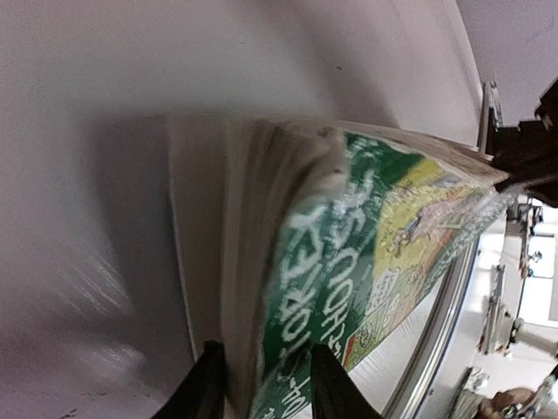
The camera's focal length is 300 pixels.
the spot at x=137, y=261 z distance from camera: 92 millimetres.
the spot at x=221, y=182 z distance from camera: 113 millimetres.
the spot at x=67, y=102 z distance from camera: 74 millimetres.
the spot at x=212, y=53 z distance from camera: 107 millimetres.
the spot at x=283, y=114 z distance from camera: 133 millimetres.
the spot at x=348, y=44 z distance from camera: 167 millimetres.
